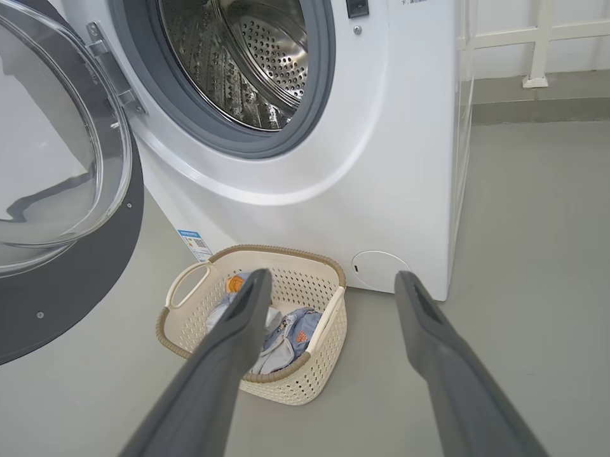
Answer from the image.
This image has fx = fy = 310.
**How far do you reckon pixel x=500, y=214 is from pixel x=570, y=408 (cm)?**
39.1 cm

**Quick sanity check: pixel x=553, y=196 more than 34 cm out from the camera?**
yep

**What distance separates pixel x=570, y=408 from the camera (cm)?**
35.6 cm

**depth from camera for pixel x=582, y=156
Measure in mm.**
710 mm

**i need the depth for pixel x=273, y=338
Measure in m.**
0.495 m

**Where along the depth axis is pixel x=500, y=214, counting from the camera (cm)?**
63.9 cm

